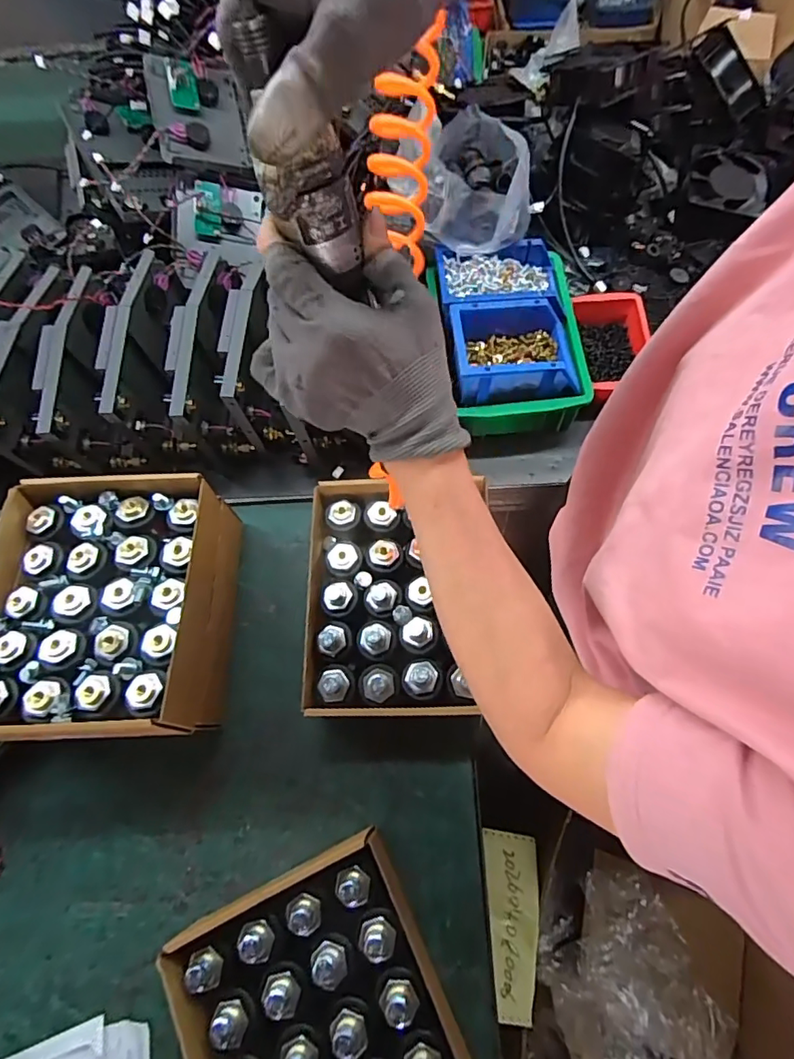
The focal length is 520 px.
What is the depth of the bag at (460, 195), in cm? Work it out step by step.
Edge pixels: (475, 107), (475, 255)
True size ≈ 18.3 cm
Size in pixels = 255 − 107 = 148 px
Depth = focal length × true size / size in pixels = 520 × 18.3 / 148 = 64.3 cm
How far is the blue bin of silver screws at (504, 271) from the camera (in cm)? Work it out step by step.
Edge pixels: (437, 274), (553, 268)
True size ≈ 14.7 cm
Size in pixels = √((553 − 437)² + (274 − 268)²) = 116 px
Depth = focal length × true size / size in pixels = 520 × 14.7 / 116 = 65.9 cm
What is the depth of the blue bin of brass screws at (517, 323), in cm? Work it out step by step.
Edge pixels: (452, 357), (575, 357)
True size ≈ 14.6 cm
Size in pixels = 575 − 452 = 123 px
Depth = focal length × true size / size in pixels = 520 × 14.6 / 123 = 61.7 cm
